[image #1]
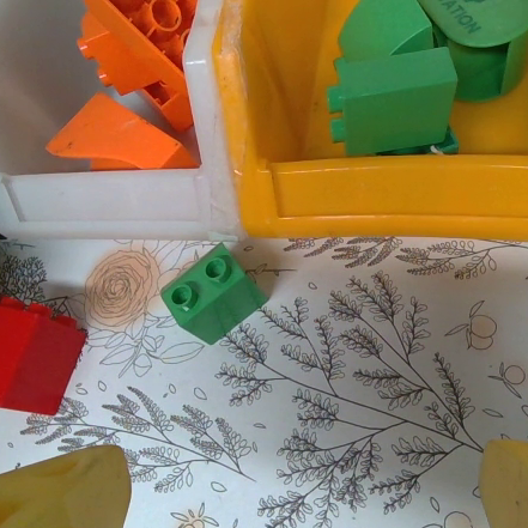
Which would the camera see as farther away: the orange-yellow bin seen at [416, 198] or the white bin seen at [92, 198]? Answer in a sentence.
The white bin is further away.
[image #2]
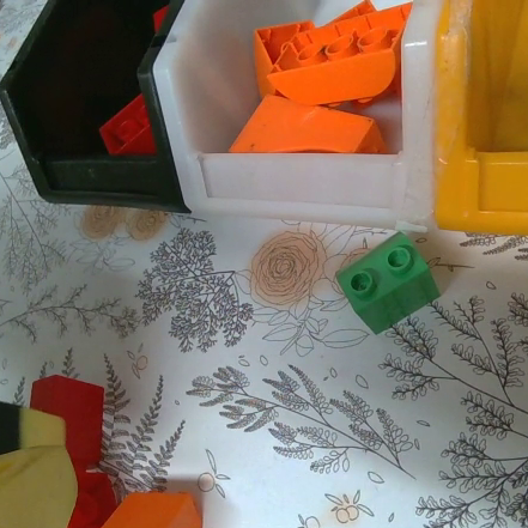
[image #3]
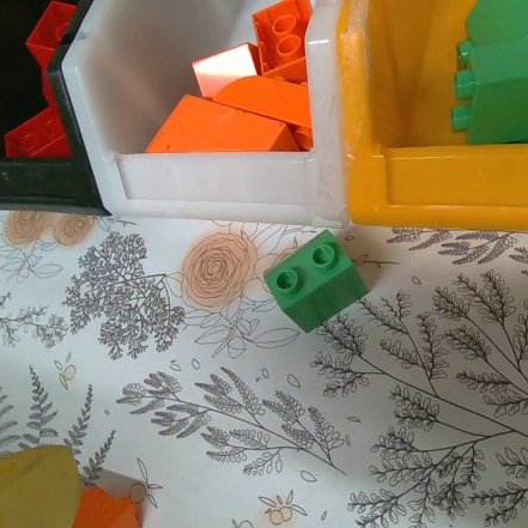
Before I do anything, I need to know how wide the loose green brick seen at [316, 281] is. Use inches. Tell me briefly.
Roughly 1.3 inches.
